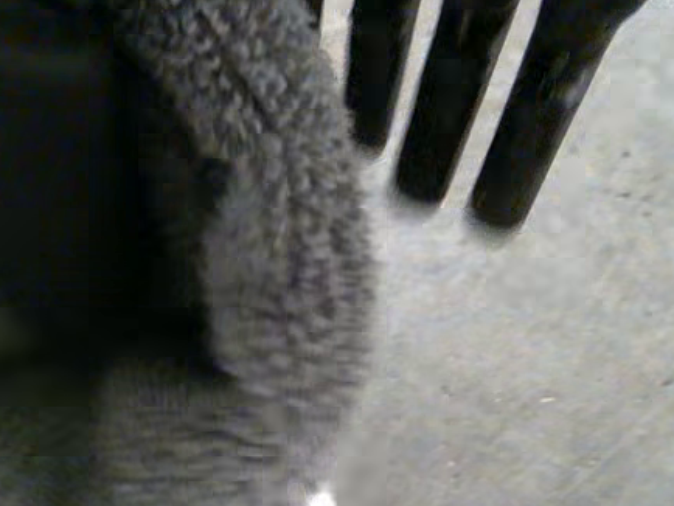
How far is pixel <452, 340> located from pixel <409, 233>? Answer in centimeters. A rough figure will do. 13 centimeters
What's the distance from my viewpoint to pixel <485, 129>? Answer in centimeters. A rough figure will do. 53 centimeters
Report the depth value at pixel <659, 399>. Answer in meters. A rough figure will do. 0.70 meters
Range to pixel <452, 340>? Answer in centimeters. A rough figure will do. 62 centimeters
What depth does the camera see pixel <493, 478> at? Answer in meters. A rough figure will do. 0.71 meters
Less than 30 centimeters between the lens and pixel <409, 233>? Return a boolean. false
